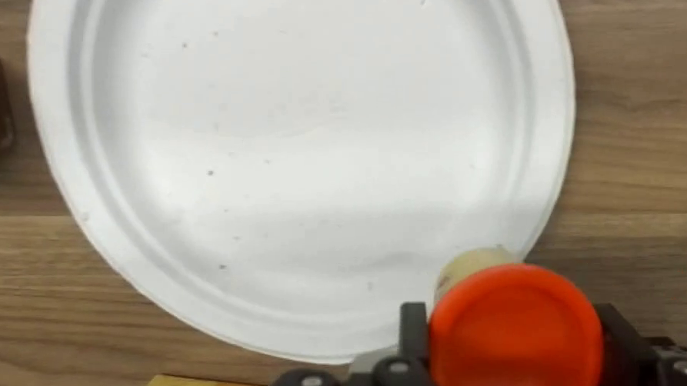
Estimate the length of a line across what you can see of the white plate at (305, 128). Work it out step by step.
Physical size ≈ 21.4 cm
Opposite edges: (51, 171), (565, 171)
Size in the image = 565 − 51 = 514 px
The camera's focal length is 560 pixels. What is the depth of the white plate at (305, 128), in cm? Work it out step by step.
Depth = focal length × physical size / size in the image = 560 × 21.4 / 514 = 23.3 cm
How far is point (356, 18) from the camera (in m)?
0.231
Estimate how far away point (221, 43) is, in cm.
23.7
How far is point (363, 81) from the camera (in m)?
0.240
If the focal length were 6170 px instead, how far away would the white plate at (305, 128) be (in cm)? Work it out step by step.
Depth = focal length × physical size / size in the image = 6170 × 21.4 / 514 = 256.9 cm
